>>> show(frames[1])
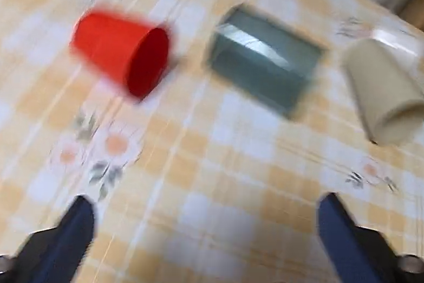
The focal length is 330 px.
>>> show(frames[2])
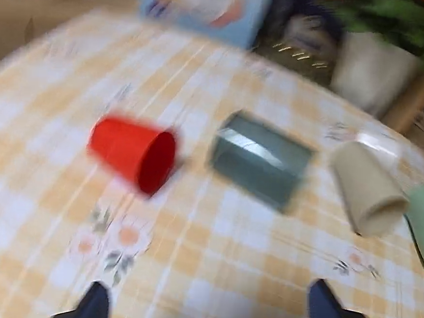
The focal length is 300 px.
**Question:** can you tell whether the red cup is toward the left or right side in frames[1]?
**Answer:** Left.

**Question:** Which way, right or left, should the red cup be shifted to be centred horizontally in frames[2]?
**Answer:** Right.

